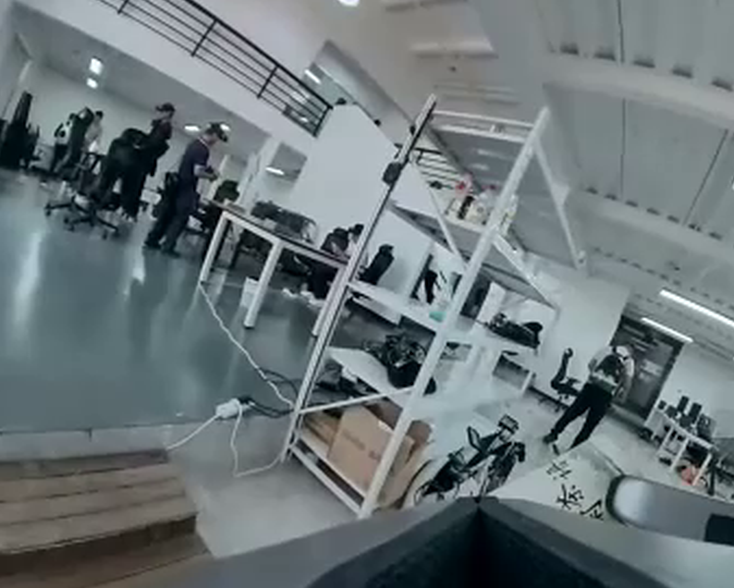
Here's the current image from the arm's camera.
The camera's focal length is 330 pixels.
So how far away from us is point (491, 443) in this picture? Answer in metres. Number only.
Answer:
1.79
Which is the more faraway one, point (412, 147) or point (698, 375)?
Answer:
point (698, 375)
How far does the camera sit from point (580, 144)? Answer in metres. Number only.
Answer:
2.47
Distance of point (310, 288) from the lens? Answer in metres. Number only.
Answer:
4.89
